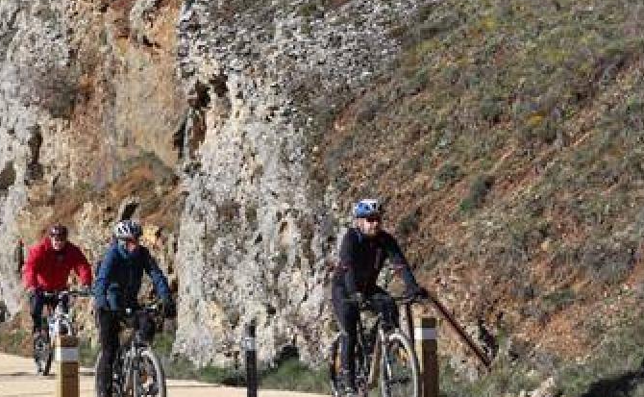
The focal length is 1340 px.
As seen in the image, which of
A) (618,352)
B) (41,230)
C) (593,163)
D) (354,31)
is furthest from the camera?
(41,230)

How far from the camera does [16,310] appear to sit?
95.1 ft

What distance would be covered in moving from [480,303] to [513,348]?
3.83 ft

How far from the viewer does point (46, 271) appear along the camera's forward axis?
17931mm

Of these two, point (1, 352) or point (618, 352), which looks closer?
point (618, 352)

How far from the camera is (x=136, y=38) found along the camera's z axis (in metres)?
28.3

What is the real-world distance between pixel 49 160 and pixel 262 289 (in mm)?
12119

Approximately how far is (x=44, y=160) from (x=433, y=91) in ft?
42.1

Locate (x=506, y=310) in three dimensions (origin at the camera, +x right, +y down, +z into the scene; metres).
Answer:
(2.18, 1.32, 15.75)

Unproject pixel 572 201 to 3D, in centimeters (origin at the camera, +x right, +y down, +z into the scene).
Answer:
(314, 4, 1659)

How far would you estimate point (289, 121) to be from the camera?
22.1 metres

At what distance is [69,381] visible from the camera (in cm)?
1229

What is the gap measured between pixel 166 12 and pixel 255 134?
6.10 m

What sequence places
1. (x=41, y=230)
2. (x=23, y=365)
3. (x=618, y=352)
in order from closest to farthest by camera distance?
1. (x=618, y=352)
2. (x=23, y=365)
3. (x=41, y=230)

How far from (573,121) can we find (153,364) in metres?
8.33

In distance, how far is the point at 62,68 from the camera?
102 feet

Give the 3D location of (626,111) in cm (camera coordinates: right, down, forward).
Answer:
(405, -115, 1755)

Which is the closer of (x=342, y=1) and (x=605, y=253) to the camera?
(x=605, y=253)

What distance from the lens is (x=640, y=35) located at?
1940 cm

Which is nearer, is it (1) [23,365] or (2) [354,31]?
(1) [23,365]

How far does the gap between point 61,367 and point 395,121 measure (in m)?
9.64

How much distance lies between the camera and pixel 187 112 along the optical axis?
26.0 metres

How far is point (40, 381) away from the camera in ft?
58.5
